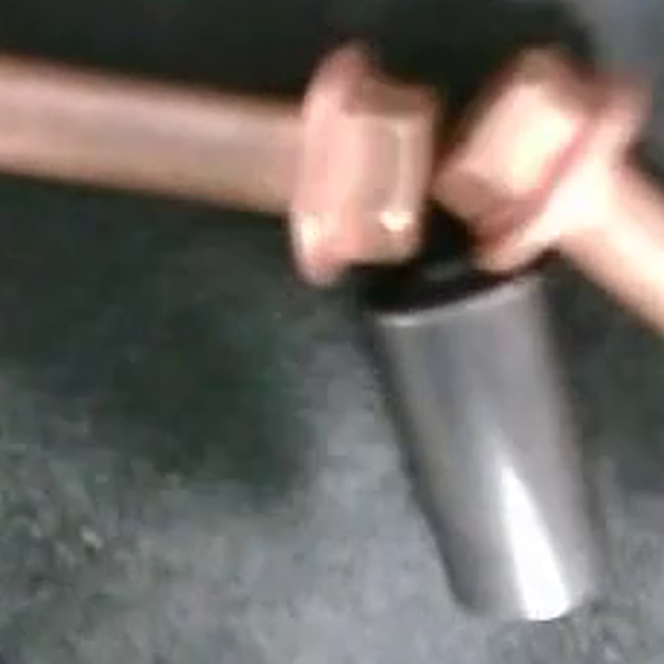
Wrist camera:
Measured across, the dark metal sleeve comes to 18 mm.
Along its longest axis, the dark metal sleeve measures 39 mm.
